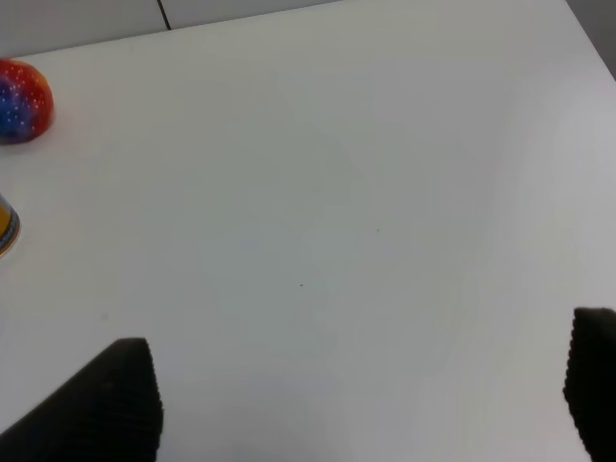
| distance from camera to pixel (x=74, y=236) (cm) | 46.6 |
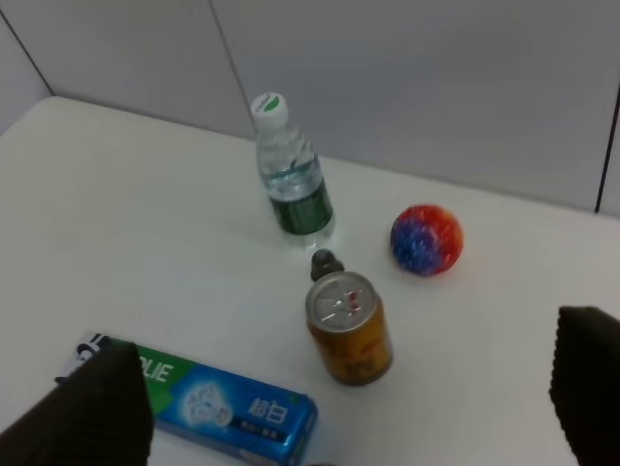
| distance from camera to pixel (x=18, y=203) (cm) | 78.7 |
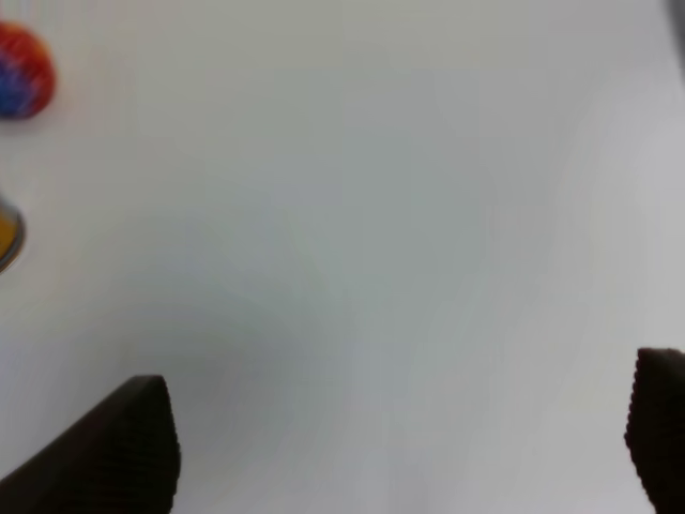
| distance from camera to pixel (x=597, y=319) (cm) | 42.3 |
